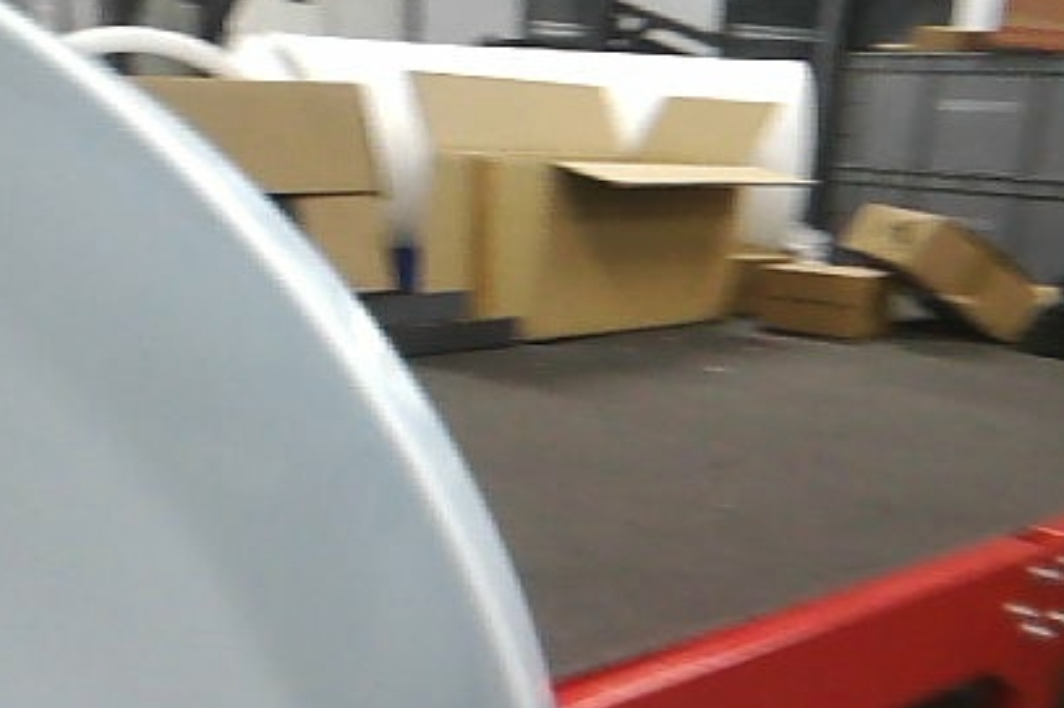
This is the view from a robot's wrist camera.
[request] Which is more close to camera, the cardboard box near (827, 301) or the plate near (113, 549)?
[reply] the plate
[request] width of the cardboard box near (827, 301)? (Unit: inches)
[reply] 4.5 inches
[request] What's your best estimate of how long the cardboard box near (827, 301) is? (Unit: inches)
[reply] 8.3 inches
